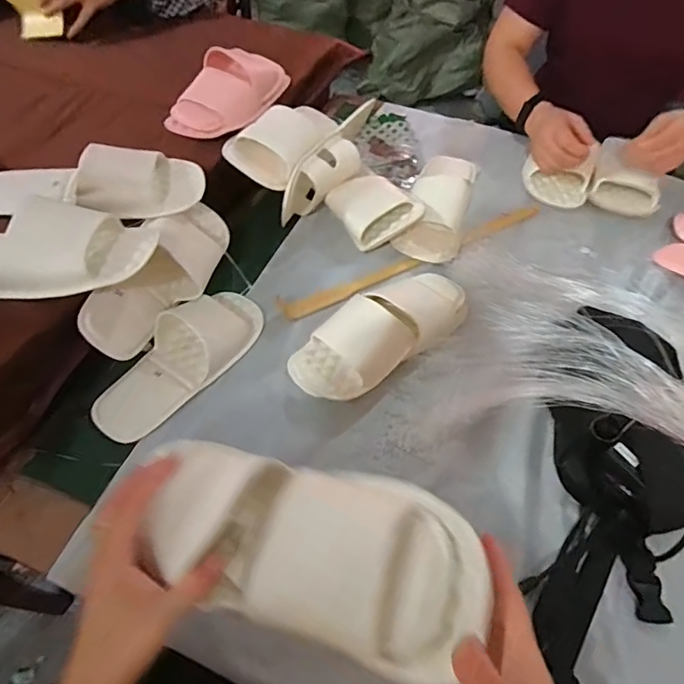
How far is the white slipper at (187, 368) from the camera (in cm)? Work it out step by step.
Edge pixels: (96, 426), (249, 299)
True size parallel to the image plane ≈ 23.7 cm
Size in the image = √((249 − 96)² + (426 − 299)²) = 199 px
Focal length ≈ 500 px
Depth = focal length × true size / size in the image = 500 × 23.7 / 199 = 59.5 cm
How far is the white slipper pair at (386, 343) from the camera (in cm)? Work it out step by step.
Edge pixels: (297, 386), (452, 280)
True size parallel to the image plane ≈ 22.8 cm
Size in the image = √((452 − 297)² + (386 − 280)²) = 188 px
Depth = focal length × true size / size in the image = 500 × 22.8 / 188 = 60.6 cm
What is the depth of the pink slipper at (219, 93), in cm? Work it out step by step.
Edge pixels: (256, 54), (203, 139)
True size parallel to the image plane ≈ 15.3 cm
Size in the image = √((256 − 203)² + (139 − 54)²) = 100 px
Depth = focal length × true size / size in the image = 500 × 15.3 / 100 = 76.5 cm
